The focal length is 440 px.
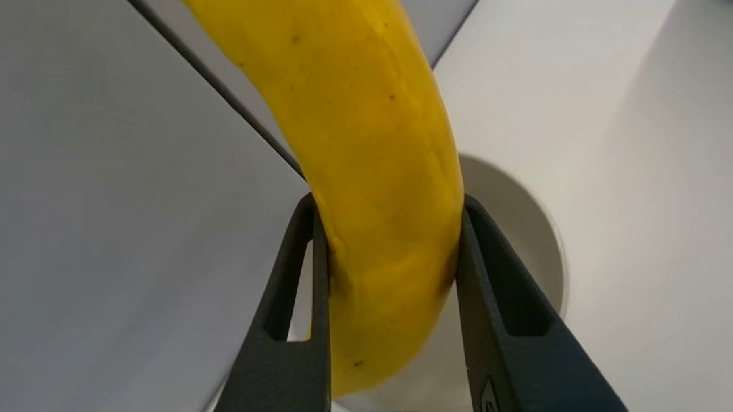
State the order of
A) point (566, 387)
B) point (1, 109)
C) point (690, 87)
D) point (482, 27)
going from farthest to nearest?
point (482, 27)
point (690, 87)
point (1, 109)
point (566, 387)

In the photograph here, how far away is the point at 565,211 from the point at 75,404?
26.1 cm

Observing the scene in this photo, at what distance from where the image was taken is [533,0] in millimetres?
312

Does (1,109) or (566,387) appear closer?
(566,387)

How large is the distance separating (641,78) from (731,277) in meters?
0.121

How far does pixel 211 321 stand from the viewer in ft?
0.771

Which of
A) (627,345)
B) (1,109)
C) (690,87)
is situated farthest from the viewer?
(690,87)

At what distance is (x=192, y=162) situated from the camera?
0.603 feet

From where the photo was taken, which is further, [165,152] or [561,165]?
[561,165]

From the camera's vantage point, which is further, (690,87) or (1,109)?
(690,87)

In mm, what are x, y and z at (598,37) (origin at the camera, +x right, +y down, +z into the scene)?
(146, -106, 281)

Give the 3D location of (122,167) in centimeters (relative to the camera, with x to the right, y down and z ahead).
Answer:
(-9.3, -1.4, 16.1)

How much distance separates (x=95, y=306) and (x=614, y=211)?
0.254 meters

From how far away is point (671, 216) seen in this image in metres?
0.225

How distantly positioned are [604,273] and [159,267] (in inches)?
8.53

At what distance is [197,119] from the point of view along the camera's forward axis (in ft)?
0.582

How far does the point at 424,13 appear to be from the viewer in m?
0.282

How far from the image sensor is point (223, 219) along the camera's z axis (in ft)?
0.696

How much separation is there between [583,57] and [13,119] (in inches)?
11.61

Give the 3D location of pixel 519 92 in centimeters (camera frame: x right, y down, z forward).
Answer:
(9.8, -7.3, 28.5)

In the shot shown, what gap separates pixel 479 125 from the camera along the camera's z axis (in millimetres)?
285

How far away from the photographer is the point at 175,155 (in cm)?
17.7

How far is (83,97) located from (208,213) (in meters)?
0.076
